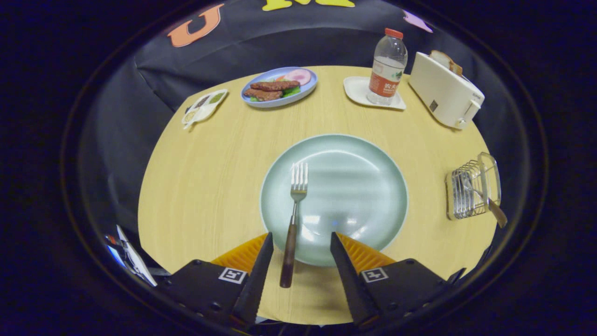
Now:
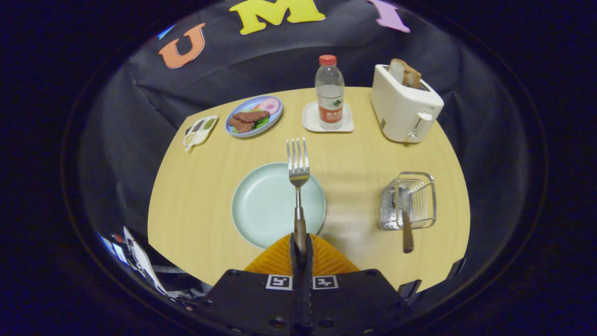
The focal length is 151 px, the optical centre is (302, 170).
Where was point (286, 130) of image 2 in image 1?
[324, 101]
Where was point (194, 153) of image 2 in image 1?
[196, 131]
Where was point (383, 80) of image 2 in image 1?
[432, 66]
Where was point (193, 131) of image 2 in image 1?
[195, 107]
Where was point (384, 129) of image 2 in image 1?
[434, 111]
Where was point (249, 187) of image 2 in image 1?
[285, 170]
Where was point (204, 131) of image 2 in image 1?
[211, 106]
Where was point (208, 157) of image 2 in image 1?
[215, 135]
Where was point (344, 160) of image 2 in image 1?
[406, 139]
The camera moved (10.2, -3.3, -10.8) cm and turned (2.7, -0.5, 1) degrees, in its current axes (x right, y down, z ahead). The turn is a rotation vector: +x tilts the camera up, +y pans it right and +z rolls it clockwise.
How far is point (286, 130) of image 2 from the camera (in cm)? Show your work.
Same point in image 1: (324, 101)
Lens distortion: too large to triangulate
Depth ≈ 42.5 cm
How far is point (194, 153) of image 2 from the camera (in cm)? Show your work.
Same point in image 1: (196, 131)
Lens distortion: too large to triangulate
Depth ≈ 46.2 cm
